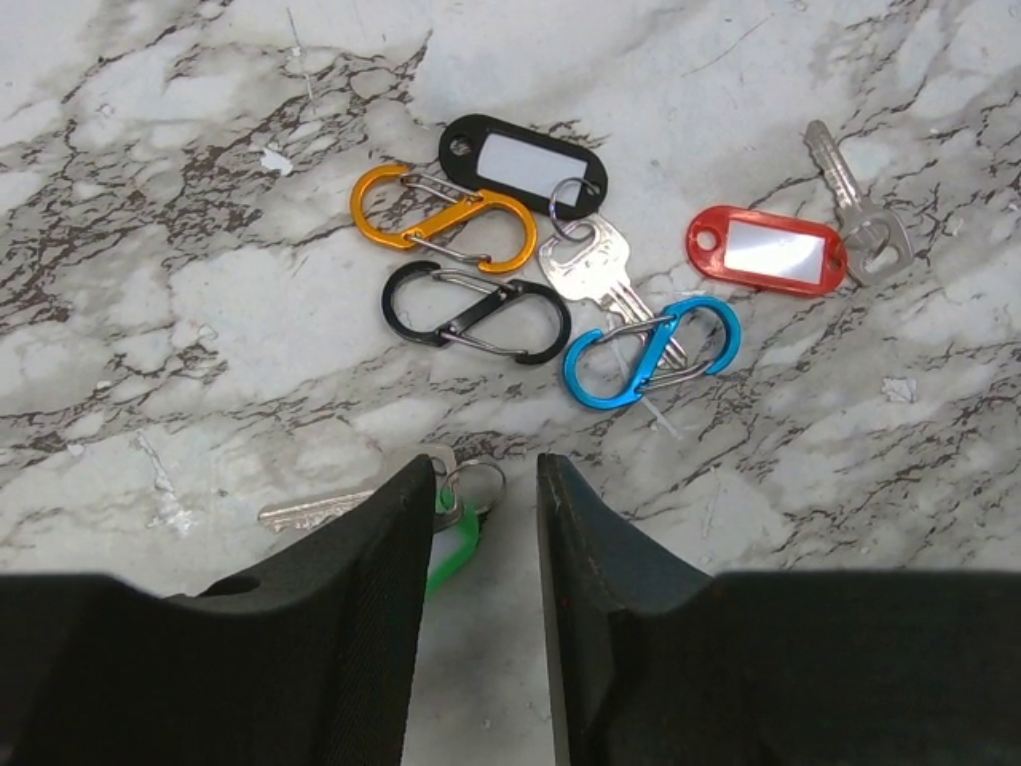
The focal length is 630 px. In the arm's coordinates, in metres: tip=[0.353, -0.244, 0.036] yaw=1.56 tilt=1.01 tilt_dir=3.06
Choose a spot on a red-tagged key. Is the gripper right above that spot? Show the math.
Red-tagged key: pixel (766, 252)
Going straight down, the gripper lands at: (480, 469)
Error right in the picture ≈ 0.083 m
Error up in the picture ≈ 0.063 m
Picture right, in the arm's axes = (cos(yaw), sin(yaw)) = (cos(1.56), sin(1.56)) = (0.011, 1.000)
Picture up, in the arm's axes = (-sin(yaw), cos(yaw)) = (-1.000, 0.011)
Move = error right × picture right + error up × picture up = 0.083 × (0.011, 1.000) + 0.063 × (-1.000, 0.011) = (-0.062, 0.084) m
Goal = tip + move = (0.353, -0.244) + (-0.062, 0.084) = (0.291, -0.160) m
Length of the move = √((-0.062)² + 0.084²) = 0.104 m
Lined up (within 0.02 m)? 0.104 ≥ 0.02, so no
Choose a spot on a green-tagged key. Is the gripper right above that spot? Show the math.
Green-tagged key: pixel (455, 543)
Going straight down, the gripper lands at: (480, 469)
Error right in the picture ≈ -0.006 m
Error up in the picture ≈ -0.019 m
Picture right, in the arm's axes = (cos(yaw), sin(yaw)) = (cos(1.56), sin(1.56)) = (0.011, 1.000)
Picture up, in the arm's axes = (-sin(yaw), cos(yaw)) = (-1.000, 0.011)
Move = error right × picture right + error up × picture up = -0.006 × (0.011, 1.000) + (-0.019) × (-1.000, 0.011) = (0.019, -0.006) m
Goal = tip + move = (0.353, -0.244) + (0.019, -0.006) = (0.372, -0.250) m
Length of the move = √(0.019² + (-0.006)²) = 0.01992 m
Lined up (within 0.02 m)? 0.01992 < 0.02, so yes
